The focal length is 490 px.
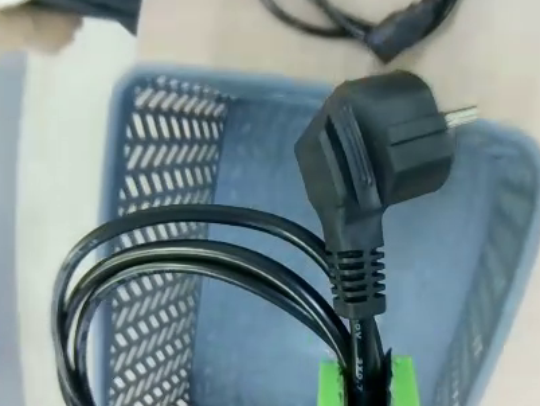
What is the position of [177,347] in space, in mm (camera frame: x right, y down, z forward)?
(-75, 116, 379)

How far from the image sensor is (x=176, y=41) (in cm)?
37.7

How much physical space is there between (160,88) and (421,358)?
25.7 cm

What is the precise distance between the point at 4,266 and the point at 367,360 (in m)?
2.034

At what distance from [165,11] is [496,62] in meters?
0.256

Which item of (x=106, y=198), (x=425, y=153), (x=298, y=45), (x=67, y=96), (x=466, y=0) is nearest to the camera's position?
(x=425, y=153)

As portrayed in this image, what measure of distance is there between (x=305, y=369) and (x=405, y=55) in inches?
9.71

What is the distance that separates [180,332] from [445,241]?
8.44 inches

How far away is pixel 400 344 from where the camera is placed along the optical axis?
1.106 ft

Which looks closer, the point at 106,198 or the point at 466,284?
the point at 106,198

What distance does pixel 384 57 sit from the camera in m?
0.286

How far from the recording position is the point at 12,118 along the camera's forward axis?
166.2cm

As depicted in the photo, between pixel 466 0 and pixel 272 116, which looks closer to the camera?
pixel 466 0

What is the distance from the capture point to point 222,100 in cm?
34.3

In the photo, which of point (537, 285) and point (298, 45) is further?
point (298, 45)

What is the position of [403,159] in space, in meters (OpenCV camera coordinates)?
(0.033, -0.011, 0.117)

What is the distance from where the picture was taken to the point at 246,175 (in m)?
0.364

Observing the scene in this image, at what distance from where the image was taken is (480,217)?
0.304 meters

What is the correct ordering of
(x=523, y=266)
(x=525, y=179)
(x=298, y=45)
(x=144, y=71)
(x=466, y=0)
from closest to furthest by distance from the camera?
1. (x=523, y=266)
2. (x=525, y=179)
3. (x=144, y=71)
4. (x=466, y=0)
5. (x=298, y=45)

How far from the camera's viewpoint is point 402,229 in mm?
328

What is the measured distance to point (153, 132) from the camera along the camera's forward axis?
288mm

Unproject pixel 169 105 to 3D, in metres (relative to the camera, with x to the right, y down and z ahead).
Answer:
(-0.061, -0.061, 0.294)
